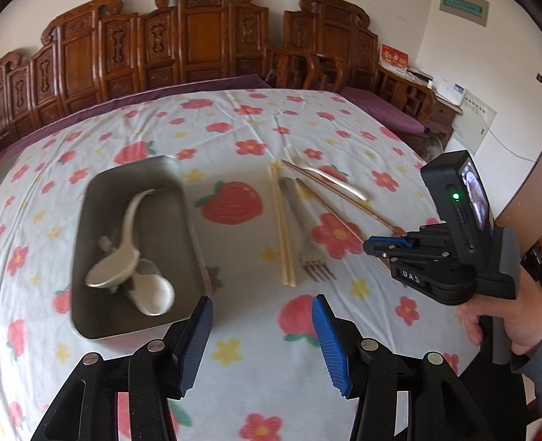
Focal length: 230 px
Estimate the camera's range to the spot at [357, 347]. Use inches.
2.8 in

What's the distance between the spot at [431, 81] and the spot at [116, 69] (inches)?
83.0 in

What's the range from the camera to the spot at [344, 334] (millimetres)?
82 mm

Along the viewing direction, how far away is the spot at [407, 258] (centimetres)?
18.9 cm

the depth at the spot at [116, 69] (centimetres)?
82.2 cm

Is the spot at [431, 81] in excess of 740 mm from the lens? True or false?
true

